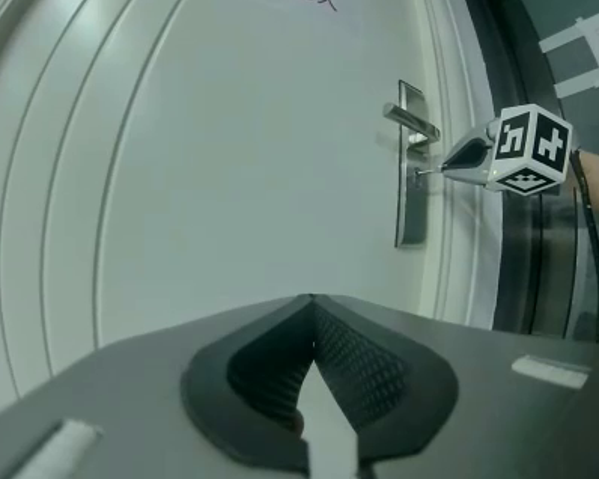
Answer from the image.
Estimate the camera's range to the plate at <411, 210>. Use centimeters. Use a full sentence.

From where the picture was taken, the plate at <411, 210> is about 38.5 cm away.

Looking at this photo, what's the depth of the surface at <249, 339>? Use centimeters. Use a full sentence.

The distance between the lens and the surface at <249, 339> is 7.7 cm.

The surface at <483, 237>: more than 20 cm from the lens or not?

Yes

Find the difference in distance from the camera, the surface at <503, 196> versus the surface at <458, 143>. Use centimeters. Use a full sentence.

The depth of the surface at <503, 196> exceeds that of the surface at <458, 143> by 18.1 cm.

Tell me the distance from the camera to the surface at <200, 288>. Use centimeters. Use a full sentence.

Along the camera's viewing axis, the surface at <200, 288> is 28.8 cm out.

